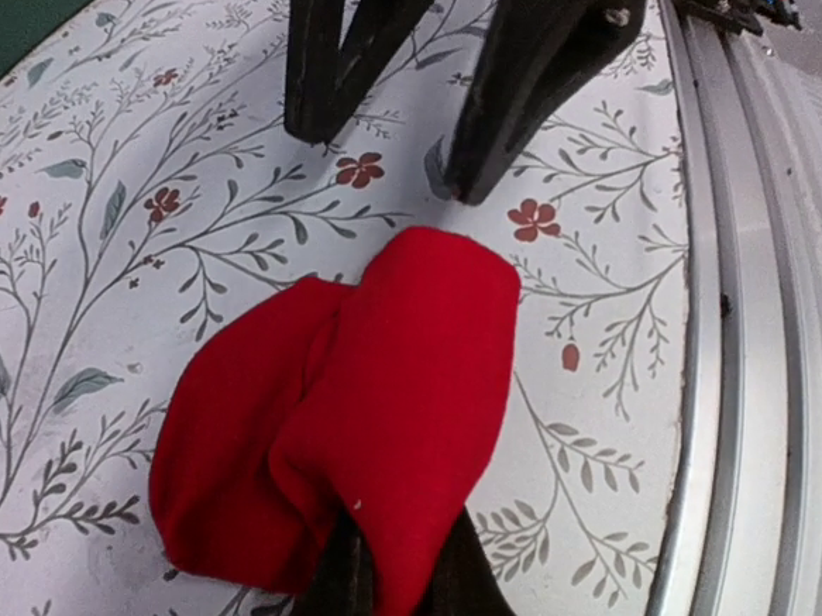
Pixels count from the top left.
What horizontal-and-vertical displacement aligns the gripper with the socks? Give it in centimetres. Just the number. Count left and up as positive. [+0.9, +2.8]
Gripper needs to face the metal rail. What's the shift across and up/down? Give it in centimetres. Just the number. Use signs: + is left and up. [-11.6, +0.6]
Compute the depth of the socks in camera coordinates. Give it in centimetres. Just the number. 8.6
